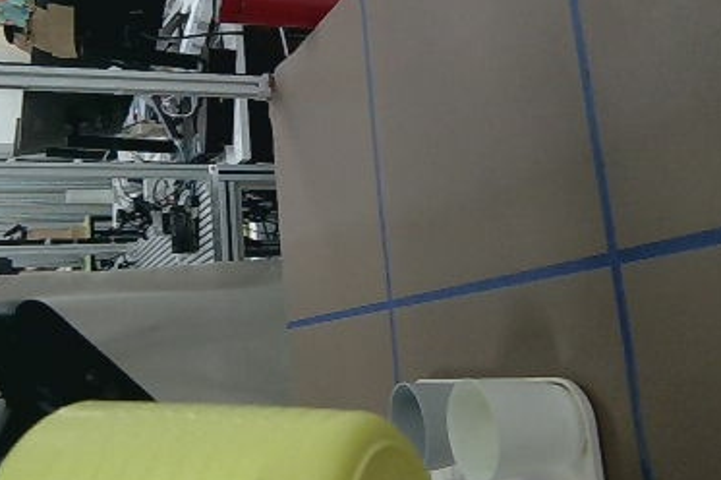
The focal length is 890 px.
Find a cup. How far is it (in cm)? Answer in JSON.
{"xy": [513, 428], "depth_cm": 64.0}
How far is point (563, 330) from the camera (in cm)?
70.4
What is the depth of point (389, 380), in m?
1.015
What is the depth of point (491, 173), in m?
0.808
